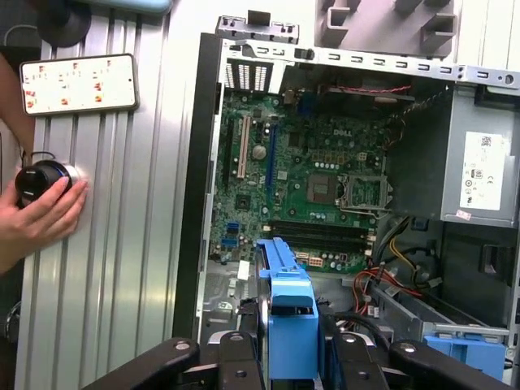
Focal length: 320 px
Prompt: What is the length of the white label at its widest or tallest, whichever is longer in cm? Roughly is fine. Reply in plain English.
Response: End to end, the white label spans about 8cm.

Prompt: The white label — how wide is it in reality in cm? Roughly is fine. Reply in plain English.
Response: The white label has a width of 4cm.

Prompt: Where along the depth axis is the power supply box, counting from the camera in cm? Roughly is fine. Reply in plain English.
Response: Looking through the camera, the power supply box is about 32cm away.

